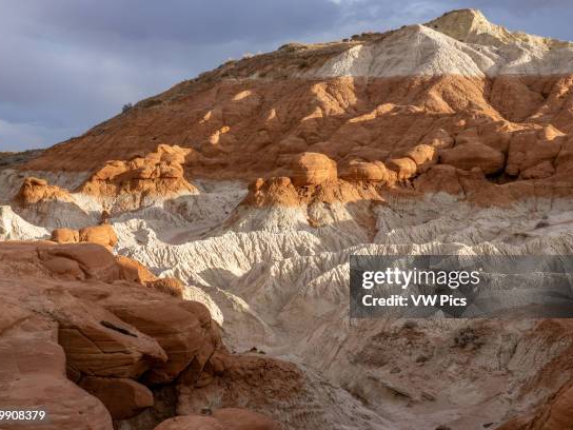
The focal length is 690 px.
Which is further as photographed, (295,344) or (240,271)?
(240,271)

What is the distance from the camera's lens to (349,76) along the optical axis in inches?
2798

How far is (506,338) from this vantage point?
2273 centimetres

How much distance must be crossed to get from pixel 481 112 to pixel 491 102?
6.01m

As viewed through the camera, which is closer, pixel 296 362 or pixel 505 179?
pixel 296 362

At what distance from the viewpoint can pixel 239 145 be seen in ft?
212

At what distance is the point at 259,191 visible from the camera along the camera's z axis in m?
46.7

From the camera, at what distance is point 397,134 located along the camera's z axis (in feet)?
195

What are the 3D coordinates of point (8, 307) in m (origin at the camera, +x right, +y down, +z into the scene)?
(-5.04, 1.67, 12.62)

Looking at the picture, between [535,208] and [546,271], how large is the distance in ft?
48.3

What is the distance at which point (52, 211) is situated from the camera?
5148cm

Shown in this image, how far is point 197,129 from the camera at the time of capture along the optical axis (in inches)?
2680

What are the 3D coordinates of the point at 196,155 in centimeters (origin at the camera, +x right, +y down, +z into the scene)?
(-818, -541, 6310)

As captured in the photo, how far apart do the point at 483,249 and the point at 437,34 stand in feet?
153

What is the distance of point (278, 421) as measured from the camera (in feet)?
57.0

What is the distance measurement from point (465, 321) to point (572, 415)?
1336cm

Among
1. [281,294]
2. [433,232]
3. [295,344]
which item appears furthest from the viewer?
[433,232]

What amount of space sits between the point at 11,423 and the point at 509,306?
63.8 ft

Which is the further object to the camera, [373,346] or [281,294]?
[281,294]

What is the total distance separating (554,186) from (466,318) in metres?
26.2

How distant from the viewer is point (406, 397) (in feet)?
71.7

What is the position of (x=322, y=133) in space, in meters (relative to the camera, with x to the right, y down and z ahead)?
(3.29, -7.38, 62.70)

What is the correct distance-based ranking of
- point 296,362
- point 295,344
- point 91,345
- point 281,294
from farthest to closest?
point 281,294 → point 295,344 → point 296,362 → point 91,345
